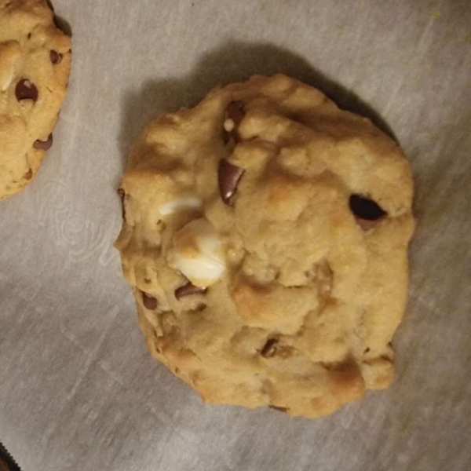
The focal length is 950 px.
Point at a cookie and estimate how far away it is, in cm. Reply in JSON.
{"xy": [268, 246], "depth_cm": 20.7}
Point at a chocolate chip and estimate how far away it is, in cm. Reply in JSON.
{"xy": [228, 180], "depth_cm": 21.0}
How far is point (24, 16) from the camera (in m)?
0.250
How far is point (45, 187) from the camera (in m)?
0.271
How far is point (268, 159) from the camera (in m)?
0.208
